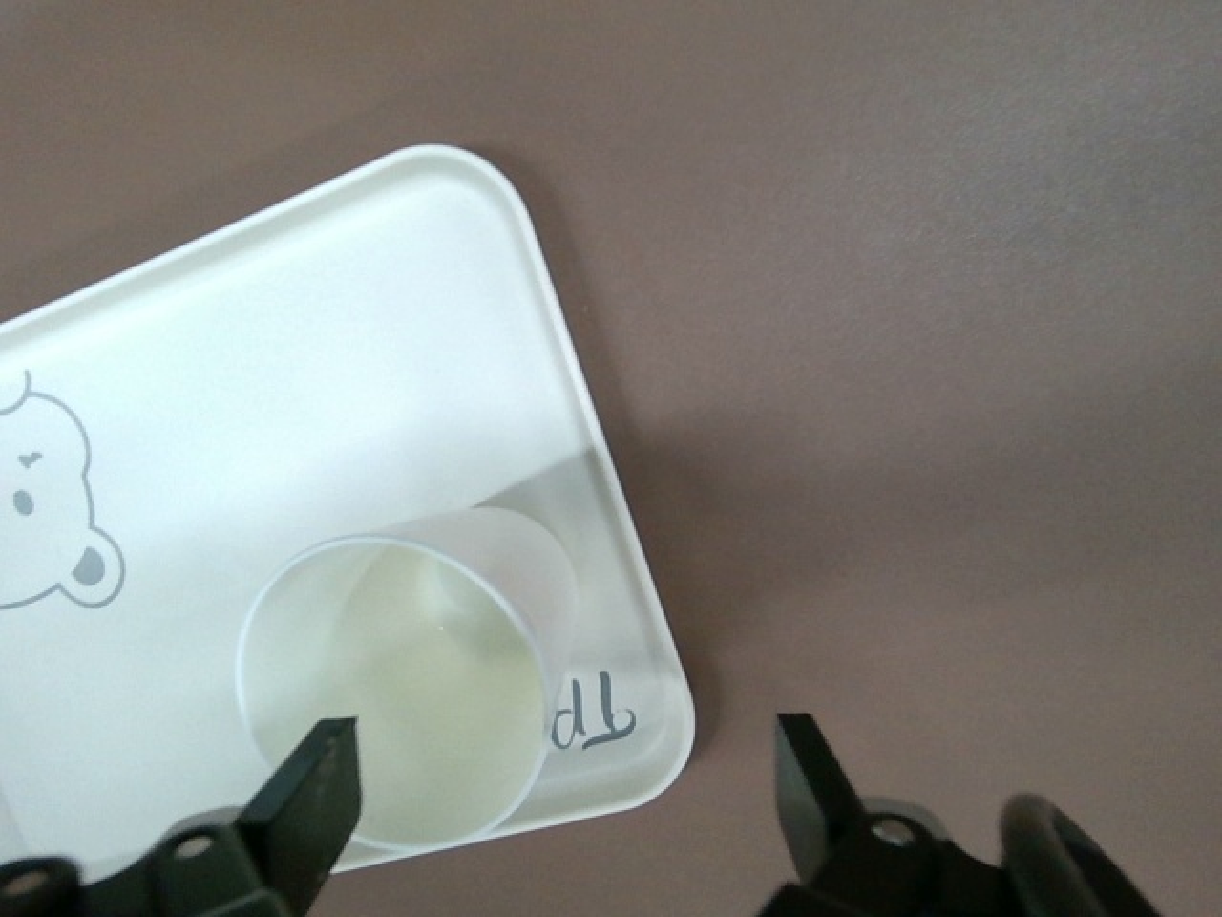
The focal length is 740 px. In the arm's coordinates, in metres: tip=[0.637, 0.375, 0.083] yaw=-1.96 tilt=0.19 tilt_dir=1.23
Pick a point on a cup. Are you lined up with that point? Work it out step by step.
Cup: at (426, 629)
Going straight down, the gripper lands at: (625, 612)
Offset right in the picture ≈ -0.065 m
Offset up in the picture ≈ -0.005 m
Picture right, in the arm's axes = (cos(yaw), sin(yaw)) = (cos(-1.96), sin(-1.96)) = (-0.379, -0.925)
Picture up, in the arm's axes = (-sin(yaw), cos(yaw)) = (0.925, -0.379)
Move = offset right × picture right + offset up × picture up = -0.065 × (-0.379, -0.925) + (-0.005) × (0.925, -0.379) = (0.020, 0.062) m
Goal = tip + move = (0.637, 0.375) + (0.020, 0.062) = (0.657, 0.437) m
Distance to move = √(0.020² + 0.062²) = 0.065 m
Lined up (within 0.02 m)? 0.065 ≥ 0.02, so no
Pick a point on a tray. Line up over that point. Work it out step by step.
Tray: at (350, 362)
Going straight down, the gripper lands at: (625, 612)
Offset right in the picture ≈ -0.090 m
Offset up in the picture ≈ 0.083 m
Picture right, in the arm's axes = (cos(yaw), sin(yaw)) = (cos(-1.96), sin(-1.96)) = (-0.379, -0.925)
Picture up, in the arm's axes = (-sin(yaw), cos(yaw)) = (0.925, -0.379)
Move = offset right × picture right + offset up × picture up = -0.090 × (-0.379, -0.925) + 0.083 × (0.925, -0.379) = (0.111, 0.052) m
Goal = tip + move = (0.637, 0.375) + (0.111, 0.052) = (0.748, 0.427) m
Distance to move = √(0.111² + 0.052²) = 0.123 m
Lined up before moving (within 0.02 m)? 0.123 ≥ 0.02, so no
